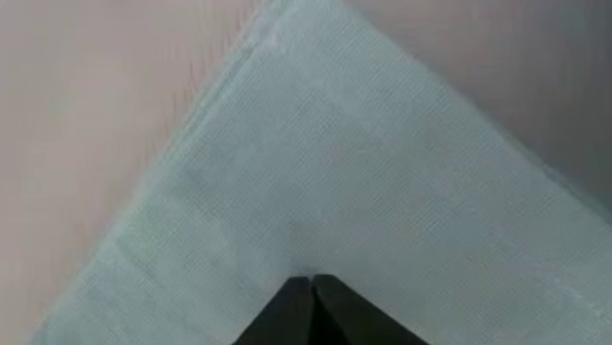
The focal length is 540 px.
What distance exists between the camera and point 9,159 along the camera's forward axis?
12.2cm

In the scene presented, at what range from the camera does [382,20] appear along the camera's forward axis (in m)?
0.112

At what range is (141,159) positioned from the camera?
11.8 centimetres

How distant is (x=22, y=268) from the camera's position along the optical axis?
0.403ft

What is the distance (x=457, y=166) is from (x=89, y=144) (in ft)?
0.261

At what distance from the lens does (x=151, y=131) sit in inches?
4.63

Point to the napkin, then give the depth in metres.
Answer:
[397, 201], 0.111 metres

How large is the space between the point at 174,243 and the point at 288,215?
0.085 feet

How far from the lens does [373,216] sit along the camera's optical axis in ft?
0.366

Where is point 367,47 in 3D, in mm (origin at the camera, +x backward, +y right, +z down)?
(-112, 12, -25)

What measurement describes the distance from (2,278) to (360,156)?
8.9 cm

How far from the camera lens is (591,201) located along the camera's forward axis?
0.109 metres

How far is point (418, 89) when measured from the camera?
11.0 cm

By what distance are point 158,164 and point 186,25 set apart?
0.030m

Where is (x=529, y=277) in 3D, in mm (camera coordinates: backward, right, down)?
(-112, 45, 21)
